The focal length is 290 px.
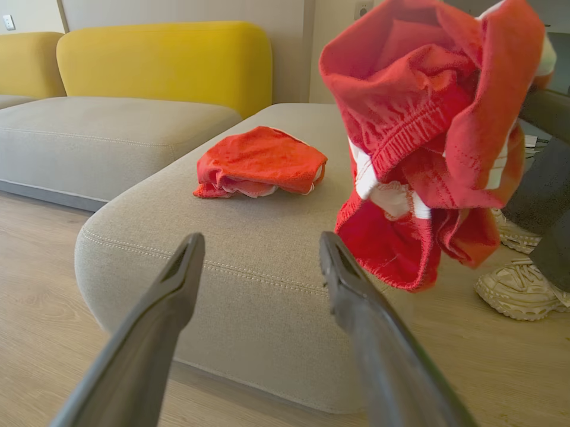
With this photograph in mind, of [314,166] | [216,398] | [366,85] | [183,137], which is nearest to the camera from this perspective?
[366,85]

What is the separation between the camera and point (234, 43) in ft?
3.732

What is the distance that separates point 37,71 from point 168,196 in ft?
5.428

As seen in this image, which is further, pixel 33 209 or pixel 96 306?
pixel 33 209

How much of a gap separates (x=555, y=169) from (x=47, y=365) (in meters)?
1.337

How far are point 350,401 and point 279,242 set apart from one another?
26.4 centimetres

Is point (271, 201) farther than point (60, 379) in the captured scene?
No

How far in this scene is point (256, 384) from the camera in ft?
1.569

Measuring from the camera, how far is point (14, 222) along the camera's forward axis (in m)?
1.046

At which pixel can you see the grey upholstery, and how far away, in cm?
(249, 249), 40.8 cm

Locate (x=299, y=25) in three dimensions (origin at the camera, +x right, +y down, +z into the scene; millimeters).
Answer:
(64, -850, 1279)

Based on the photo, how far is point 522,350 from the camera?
2.227 ft

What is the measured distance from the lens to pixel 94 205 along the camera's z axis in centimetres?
102.9

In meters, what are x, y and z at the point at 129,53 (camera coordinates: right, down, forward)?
(-0.726, -0.749, 1.280)

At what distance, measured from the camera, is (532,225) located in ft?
2.939

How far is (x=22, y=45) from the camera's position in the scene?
55.37 inches

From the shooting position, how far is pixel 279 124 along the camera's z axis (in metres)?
0.900

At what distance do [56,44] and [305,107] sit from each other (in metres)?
1.445
